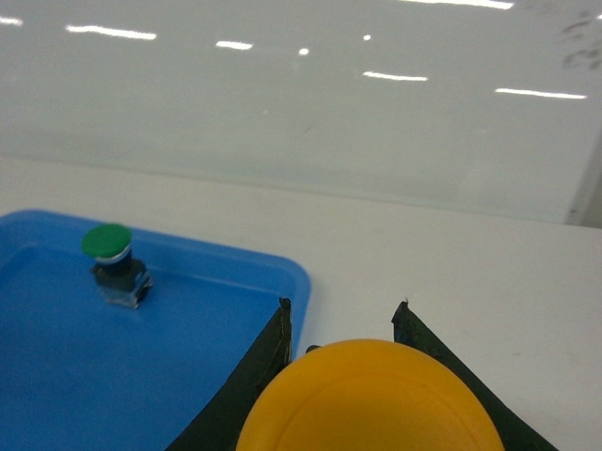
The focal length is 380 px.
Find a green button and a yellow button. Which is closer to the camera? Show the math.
Green button: pixel (107, 240), depth ~ 30.4 cm
Yellow button: pixel (356, 395), depth ~ 6.3 cm
Depths: 6.3 < 30.4
Closer: yellow button
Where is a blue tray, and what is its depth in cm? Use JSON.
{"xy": [99, 375], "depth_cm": 30.0}
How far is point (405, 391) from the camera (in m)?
0.065
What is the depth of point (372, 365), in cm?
6.8
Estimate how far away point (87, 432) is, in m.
0.270
